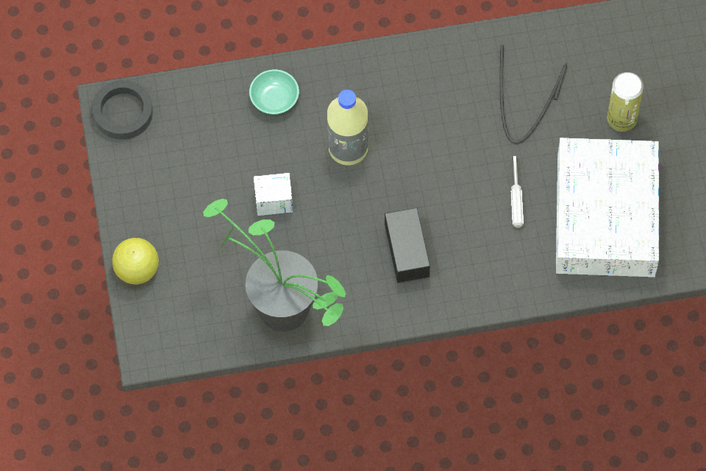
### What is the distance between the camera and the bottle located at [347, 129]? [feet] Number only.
15.6

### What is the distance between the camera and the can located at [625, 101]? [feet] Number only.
15.7

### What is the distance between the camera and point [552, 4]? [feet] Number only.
19.0

